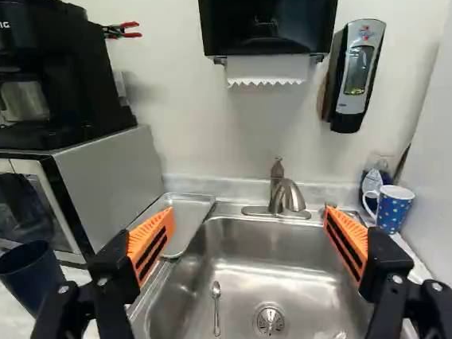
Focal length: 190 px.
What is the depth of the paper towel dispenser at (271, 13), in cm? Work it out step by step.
Physical size ≈ 28.7 cm
Opposite edges: (200, 13), (335, 13)
Size in pixels = 335 − 200 = 135 px
Distance = focal length × physical size ÷ size in pixels = 190 × 28.7 ÷ 135 = 40.4 cm
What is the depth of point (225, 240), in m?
0.729
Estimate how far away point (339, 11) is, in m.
0.530
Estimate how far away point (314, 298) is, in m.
0.633
